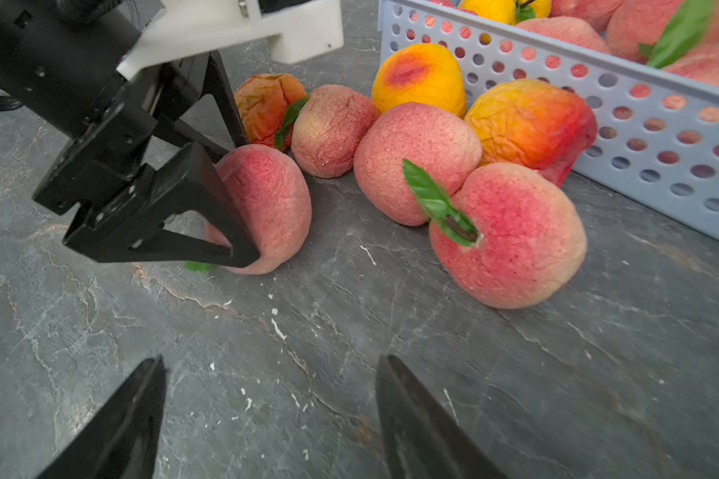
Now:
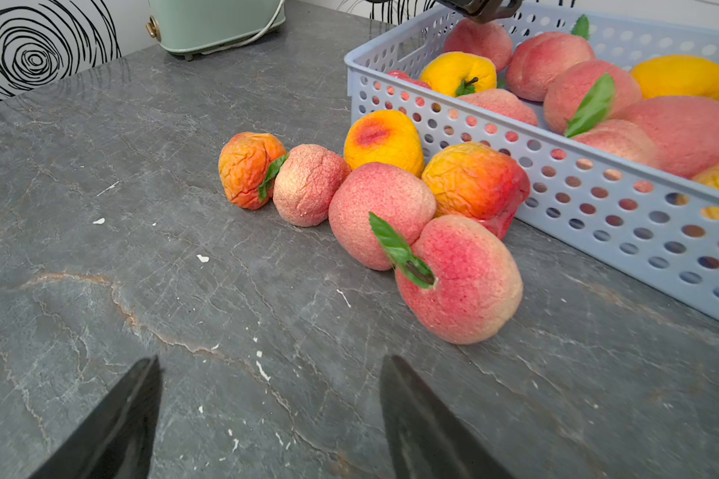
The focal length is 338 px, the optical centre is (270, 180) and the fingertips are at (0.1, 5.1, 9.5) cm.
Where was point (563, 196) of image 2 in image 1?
[637, 142]
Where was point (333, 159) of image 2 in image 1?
[360, 101]
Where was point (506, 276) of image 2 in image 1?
[570, 233]
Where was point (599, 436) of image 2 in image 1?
[664, 414]
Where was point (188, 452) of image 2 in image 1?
[199, 409]
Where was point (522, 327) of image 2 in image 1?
[575, 291]
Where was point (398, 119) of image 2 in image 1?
[439, 53]
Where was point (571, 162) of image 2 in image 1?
[656, 100]
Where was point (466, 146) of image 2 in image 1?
[521, 83]
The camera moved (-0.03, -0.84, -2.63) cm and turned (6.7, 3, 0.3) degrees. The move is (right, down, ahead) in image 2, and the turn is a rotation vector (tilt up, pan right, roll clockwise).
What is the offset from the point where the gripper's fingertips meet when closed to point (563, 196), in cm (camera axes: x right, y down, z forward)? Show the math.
Same point in image 1: (637, 142)
Lens distortion: small
Corrected for the turn = (637, 142) rotated by (-6.7, -3, -0.3) degrees = (598, 181)
Disparity in x = 598 - 563 = 35 px
Pixels from centre = 598 - 270 = 328 px
Depth = (focal length · move right - pixels from centre · move ahead) / disparity = (338 · (-0.03) - 328 · (-2.63)) / 35 = (-10.14 - (-862.64)) / 35 = 852.5 / 35 = 24.4 cm
Right of the camera ≈ 21.3 cm
Down from the camera ≈ 1.1 cm
From the fingertips = (right, down, depth) - fingertips = (21.3, 1.1, 24.4) - (0.1, 5.1, 9.5) = (21.2, -4.0, 14.9) cm
Between the fingers? no
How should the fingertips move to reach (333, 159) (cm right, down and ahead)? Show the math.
Same point in image 1: (360, 101)
Lens distortion: small, but non-square pixels can throw off triangulation
Depth by eye ≈ 27.7 cm
Right of the camera = (x - centre x) · depth / focal length = (333 - 270) · 27.7 / 338 = 5.2 cm
Down from the camera = (y - centre y) · depth / focal length = (159 - 180) · 27.7 / 338 = -1.7 cm
From the fingertips = (right, down, depth) - fingertips = (5.2, -1.7, 27.7) - (0.1, 5.1, 9.5) = (5.1, -6.8, 18.2) cm
Between the fingers? no
